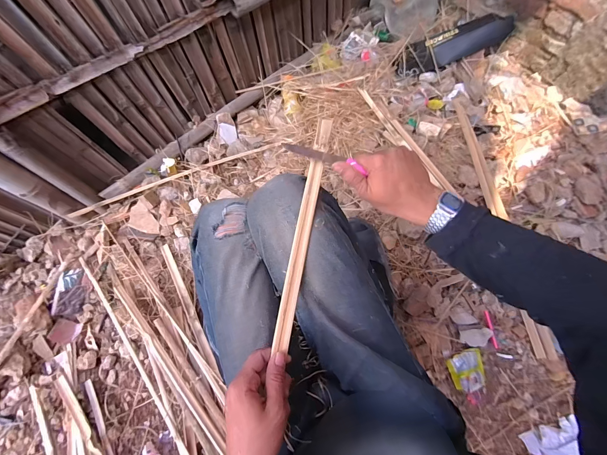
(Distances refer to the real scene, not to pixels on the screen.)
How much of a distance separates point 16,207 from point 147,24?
0.631 m

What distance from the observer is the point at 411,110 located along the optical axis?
97.5 centimetres

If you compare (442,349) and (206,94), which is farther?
(206,94)

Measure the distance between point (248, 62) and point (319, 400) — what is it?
1.016 m

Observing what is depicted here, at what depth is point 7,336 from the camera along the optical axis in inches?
31.33

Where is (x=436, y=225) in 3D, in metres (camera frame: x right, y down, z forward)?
(0.174, -0.003, 0.372)

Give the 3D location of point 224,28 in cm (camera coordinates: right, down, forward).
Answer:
(-23.7, -59.6, 84.9)

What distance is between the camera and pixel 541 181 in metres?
0.853

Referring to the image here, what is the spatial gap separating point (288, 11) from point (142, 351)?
3.833 feet

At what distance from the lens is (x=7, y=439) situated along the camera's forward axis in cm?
73.9

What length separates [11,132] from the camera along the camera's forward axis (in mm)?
660

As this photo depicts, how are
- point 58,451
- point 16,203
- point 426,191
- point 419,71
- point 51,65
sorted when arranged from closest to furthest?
point 426,191 → point 51,65 → point 58,451 → point 16,203 → point 419,71

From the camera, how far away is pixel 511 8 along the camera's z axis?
0.962 metres

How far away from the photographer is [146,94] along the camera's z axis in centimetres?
82.2

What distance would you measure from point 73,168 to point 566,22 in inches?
60.93

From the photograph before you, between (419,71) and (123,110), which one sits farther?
(419,71)

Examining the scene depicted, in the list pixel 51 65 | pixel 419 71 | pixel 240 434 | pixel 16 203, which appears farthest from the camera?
pixel 419 71

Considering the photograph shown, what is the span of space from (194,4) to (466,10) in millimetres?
939

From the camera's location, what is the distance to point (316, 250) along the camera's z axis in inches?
15.27

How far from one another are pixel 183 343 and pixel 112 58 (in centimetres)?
75.7

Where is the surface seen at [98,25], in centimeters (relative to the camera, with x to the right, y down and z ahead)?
(-47.5, -46.7, 65.8)

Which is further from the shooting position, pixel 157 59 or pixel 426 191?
pixel 157 59

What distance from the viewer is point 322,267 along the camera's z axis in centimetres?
38.7
